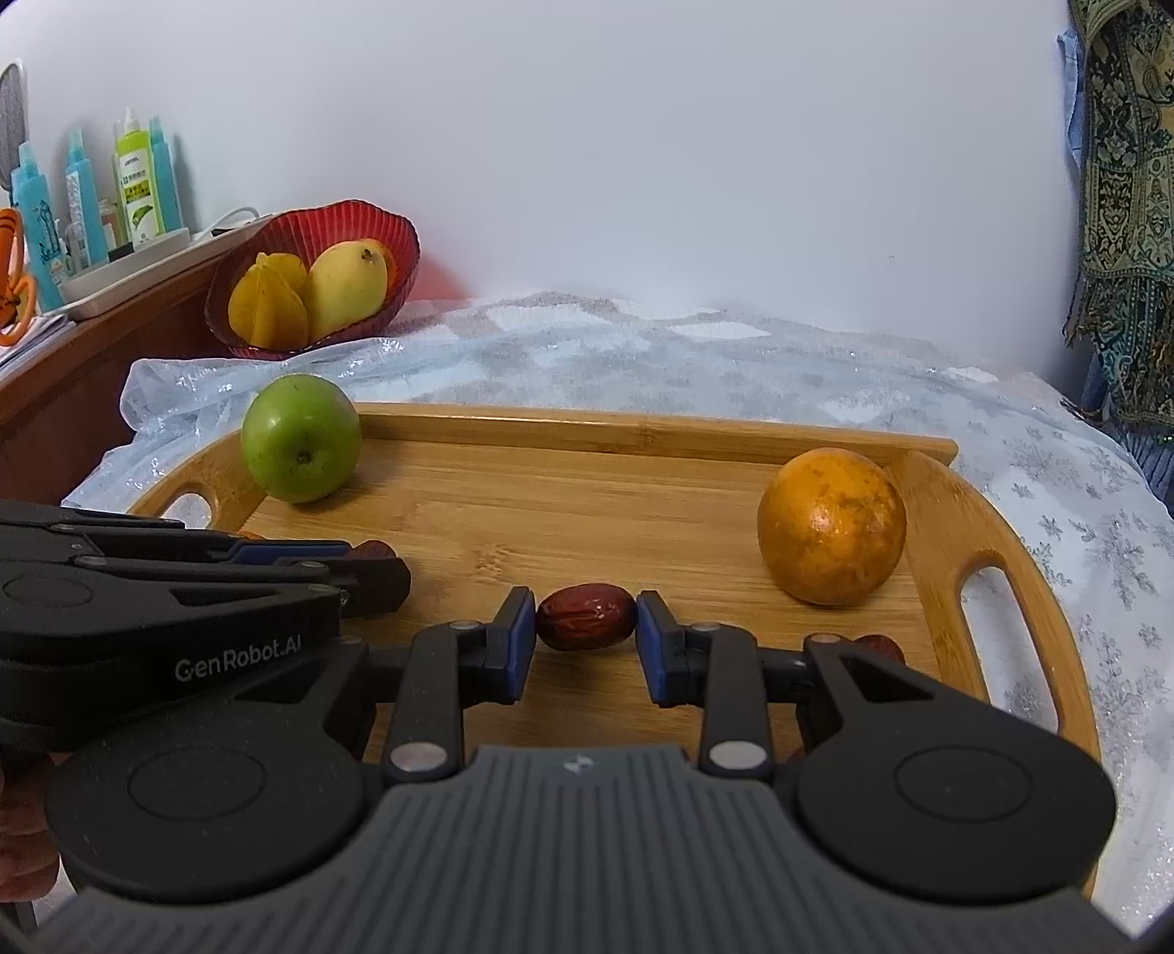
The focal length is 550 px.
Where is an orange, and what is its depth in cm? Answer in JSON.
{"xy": [829, 511], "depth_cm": 15.5}
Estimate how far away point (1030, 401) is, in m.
0.34
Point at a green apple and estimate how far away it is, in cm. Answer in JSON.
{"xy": [299, 432], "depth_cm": 21.0}
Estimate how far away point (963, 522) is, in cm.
17.6
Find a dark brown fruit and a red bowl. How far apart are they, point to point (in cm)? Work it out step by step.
Dark brown fruit: at (588, 614), depth ≈ 13.7 cm
Red bowl: at (303, 233), depth ≈ 49.8 cm
Gap across the image ≈ 42.1 cm
Depth gap = 49.8 - 13.7 = 36.1 cm
Straight-line distance = √(gap across the image² + depth gap²) = √(42.1² + 36.1²) = 55.5 cm
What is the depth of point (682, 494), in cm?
23.2
